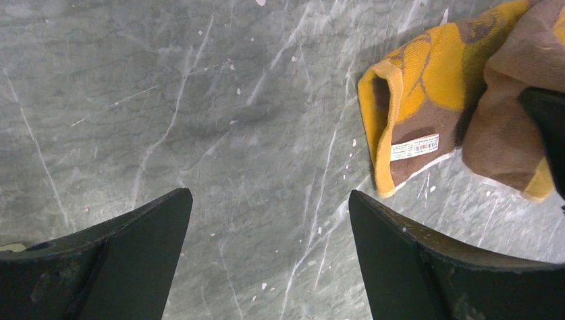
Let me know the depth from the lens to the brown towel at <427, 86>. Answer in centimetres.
The range from the camera to the brown towel at <427, 86> is 25.8cm.
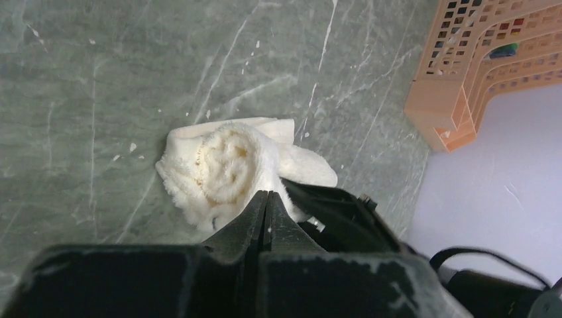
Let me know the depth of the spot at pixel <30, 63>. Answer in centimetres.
The range from the camera to the spot at pixel <30, 63> is 15.6cm.
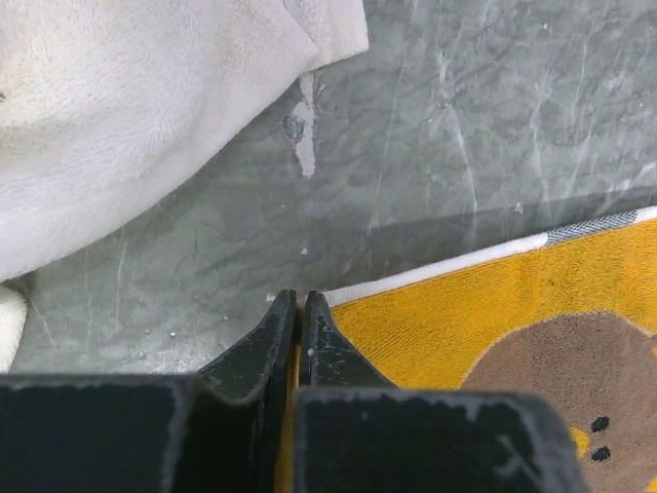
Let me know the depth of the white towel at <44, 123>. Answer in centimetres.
The range from the camera to the white towel at <44, 123> is 12.7cm.
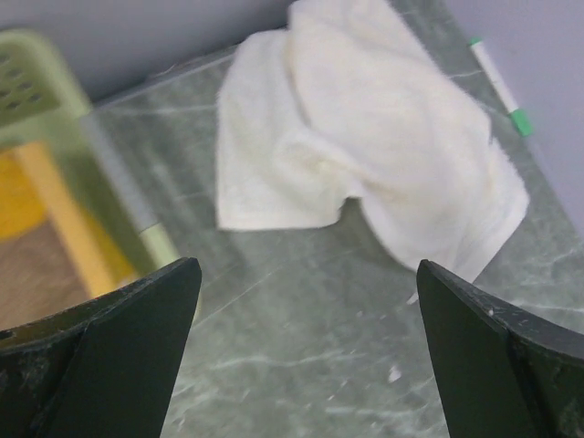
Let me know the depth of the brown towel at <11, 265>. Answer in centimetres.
The range from the camera to the brown towel at <11, 265> is 24.6cm.
